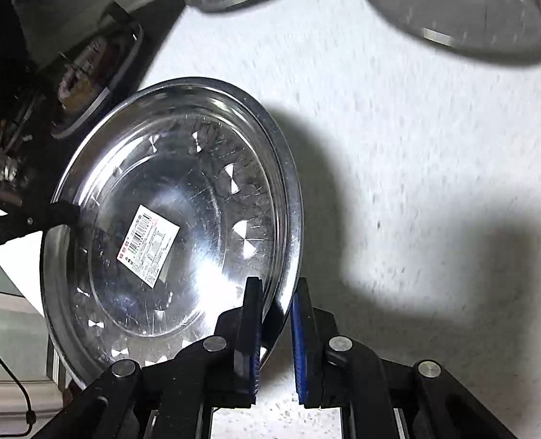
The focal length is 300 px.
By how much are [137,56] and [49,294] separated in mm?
281

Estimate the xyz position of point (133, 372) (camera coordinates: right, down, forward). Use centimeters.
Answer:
(-3.6, 4.1, 6.5)

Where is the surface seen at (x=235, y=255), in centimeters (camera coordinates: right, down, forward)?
(-1.7, 1.8, 14.4)

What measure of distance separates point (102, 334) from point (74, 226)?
9.5 cm

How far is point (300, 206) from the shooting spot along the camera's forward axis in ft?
0.403

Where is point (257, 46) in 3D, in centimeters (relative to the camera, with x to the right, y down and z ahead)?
(-1.1, -14.3, 21.4)

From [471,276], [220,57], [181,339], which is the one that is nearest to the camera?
[471,276]

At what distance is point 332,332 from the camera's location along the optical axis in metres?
0.087

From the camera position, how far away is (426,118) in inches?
5.68

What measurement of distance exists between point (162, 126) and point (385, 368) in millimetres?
191

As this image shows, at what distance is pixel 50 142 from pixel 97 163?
0.751 ft

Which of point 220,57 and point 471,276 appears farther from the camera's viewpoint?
point 220,57

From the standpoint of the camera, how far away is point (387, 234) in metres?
0.138

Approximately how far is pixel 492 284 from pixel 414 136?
8.9 cm

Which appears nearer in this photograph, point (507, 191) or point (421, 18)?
point (507, 191)

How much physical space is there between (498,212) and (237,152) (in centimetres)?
14.3

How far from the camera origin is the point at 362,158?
0.154 metres

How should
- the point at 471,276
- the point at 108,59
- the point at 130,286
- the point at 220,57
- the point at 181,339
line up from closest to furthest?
the point at 471,276 < the point at 181,339 < the point at 130,286 < the point at 220,57 < the point at 108,59

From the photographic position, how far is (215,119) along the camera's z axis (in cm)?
16.7

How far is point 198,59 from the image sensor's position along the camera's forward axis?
240 mm

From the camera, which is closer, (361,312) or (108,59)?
(361,312)

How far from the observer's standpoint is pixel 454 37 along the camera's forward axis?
5.79 inches

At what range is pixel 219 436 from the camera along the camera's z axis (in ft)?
0.468
